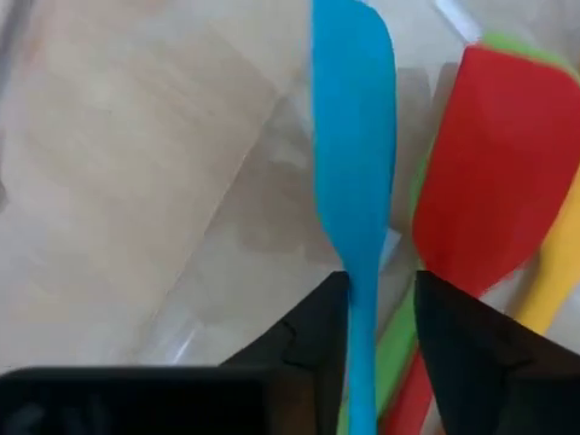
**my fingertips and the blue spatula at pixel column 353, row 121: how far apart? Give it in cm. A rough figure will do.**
5 cm.

